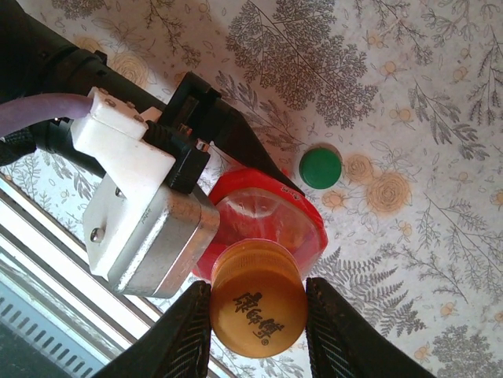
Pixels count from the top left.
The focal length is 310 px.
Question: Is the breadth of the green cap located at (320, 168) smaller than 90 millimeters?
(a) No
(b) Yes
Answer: (b)

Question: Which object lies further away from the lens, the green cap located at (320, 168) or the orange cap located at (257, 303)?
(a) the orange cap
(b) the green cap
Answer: (b)

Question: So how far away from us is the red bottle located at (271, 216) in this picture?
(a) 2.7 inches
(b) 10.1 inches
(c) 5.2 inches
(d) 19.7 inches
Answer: (c)

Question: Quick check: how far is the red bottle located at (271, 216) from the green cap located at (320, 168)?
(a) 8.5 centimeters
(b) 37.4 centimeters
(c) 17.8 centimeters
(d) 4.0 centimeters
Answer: (c)

